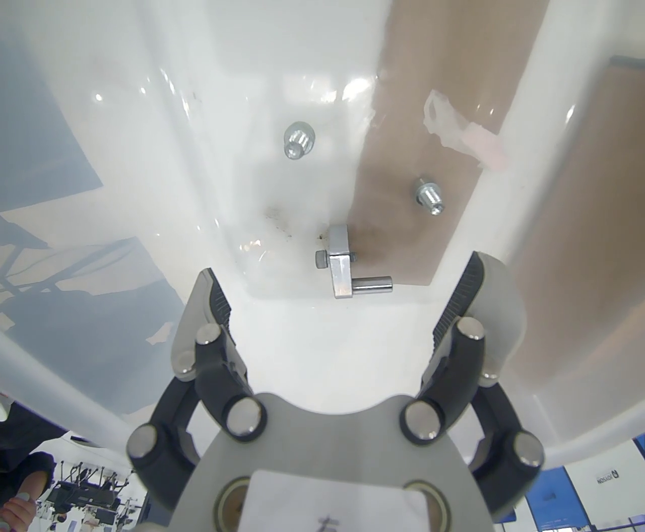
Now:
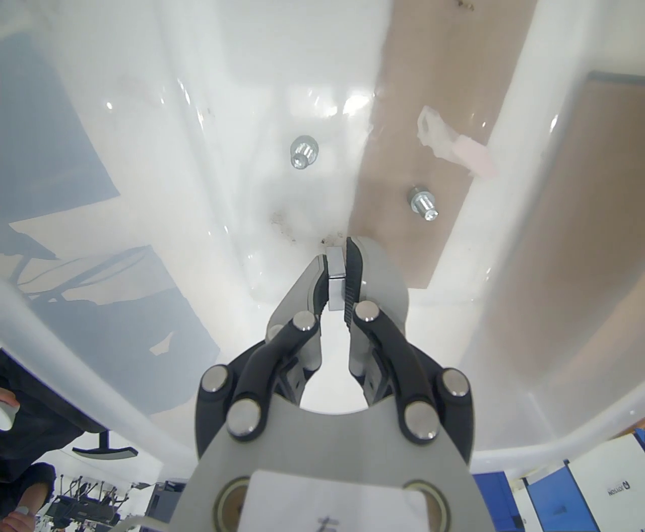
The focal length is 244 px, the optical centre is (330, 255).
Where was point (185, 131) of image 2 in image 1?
[170, 118]
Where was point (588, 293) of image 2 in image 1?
[600, 295]
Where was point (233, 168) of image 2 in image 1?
[223, 158]
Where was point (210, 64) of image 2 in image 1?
[195, 42]
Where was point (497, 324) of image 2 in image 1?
hidden
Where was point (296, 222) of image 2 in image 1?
[292, 217]
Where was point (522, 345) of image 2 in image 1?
[527, 345]
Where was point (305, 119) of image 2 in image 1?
[301, 104]
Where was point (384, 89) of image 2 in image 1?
[388, 72]
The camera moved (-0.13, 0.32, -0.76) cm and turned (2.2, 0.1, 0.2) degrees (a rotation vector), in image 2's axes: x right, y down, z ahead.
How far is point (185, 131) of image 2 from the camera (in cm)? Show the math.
Same point in image 1: (170, 118)
Lens distortion: too large to triangulate
Estimated depth ≈ 10.6 cm
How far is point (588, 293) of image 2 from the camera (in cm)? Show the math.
Same point in image 1: (600, 295)
Lens distortion: too large to triangulate
Estimated depth ≈ 11.1 cm
